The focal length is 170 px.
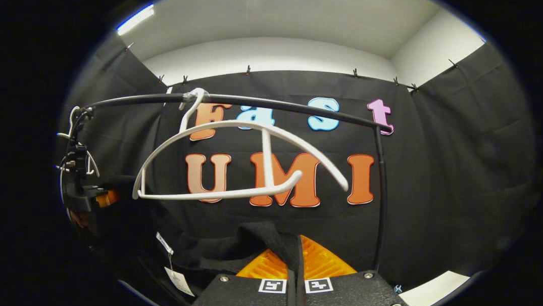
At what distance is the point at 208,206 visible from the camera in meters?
0.91

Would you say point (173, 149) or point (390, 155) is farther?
point (173, 149)

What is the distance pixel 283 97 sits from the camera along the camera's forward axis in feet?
3.16

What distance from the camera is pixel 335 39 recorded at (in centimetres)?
158.8

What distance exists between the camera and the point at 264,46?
1658 mm

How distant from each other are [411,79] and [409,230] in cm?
187.4

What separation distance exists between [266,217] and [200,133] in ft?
2.43

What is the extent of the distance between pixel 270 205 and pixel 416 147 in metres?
1.02

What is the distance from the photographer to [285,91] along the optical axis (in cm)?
97.8

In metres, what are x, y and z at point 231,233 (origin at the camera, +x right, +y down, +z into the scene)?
(-0.254, 0.533, 0.829)

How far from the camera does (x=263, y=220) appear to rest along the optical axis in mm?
816

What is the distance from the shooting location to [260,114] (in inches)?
37.94

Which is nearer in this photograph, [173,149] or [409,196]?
[409,196]

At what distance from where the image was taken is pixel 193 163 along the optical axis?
3.352 feet

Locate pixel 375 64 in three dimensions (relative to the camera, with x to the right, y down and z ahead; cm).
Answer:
(130.2, -135.4, 149.5)

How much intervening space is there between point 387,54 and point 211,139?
261.5 cm

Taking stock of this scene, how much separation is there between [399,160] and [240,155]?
38.59 inches

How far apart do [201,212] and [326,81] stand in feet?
4.20

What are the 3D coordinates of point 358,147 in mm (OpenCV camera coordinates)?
(490, -39, 819)

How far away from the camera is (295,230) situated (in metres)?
0.77

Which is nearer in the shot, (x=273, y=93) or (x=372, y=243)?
(x=372, y=243)
